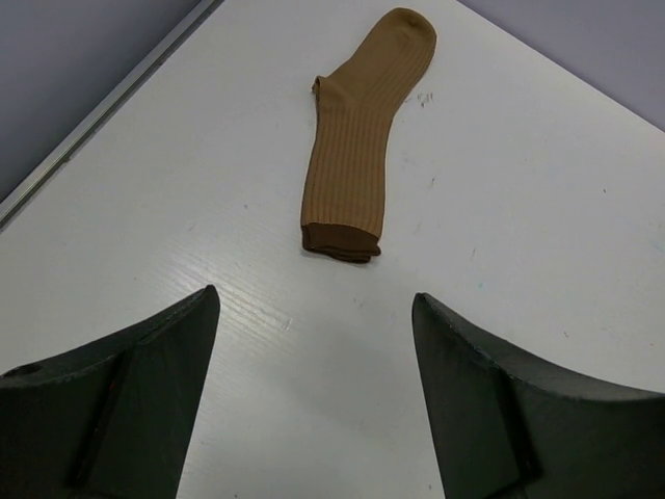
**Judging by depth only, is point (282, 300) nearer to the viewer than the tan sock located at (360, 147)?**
yes

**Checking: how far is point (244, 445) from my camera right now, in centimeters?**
approximately 32.2 centimeters

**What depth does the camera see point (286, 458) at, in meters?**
approximately 0.326 meters

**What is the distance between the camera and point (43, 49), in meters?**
approximately 0.331 meters

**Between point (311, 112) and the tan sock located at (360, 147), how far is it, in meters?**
approximately 0.064 meters

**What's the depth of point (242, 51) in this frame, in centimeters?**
approximately 43.2 centimeters

